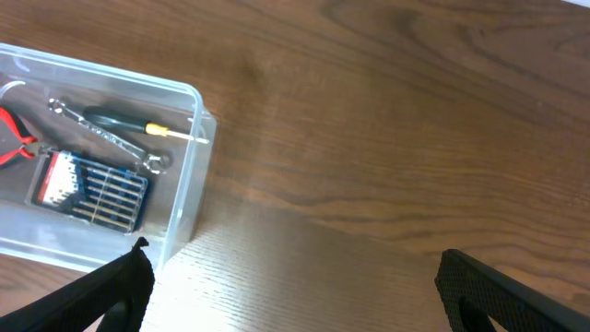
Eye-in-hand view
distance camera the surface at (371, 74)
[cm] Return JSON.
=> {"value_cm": 37.0}
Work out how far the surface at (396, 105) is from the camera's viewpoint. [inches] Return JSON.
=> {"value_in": 14.4}
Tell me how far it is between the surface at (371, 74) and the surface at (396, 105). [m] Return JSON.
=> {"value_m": 0.050}
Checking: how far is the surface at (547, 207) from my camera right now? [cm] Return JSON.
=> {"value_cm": 35.6}
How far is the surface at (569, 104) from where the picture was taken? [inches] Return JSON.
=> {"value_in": 14.2}
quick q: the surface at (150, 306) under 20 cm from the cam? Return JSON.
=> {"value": false}
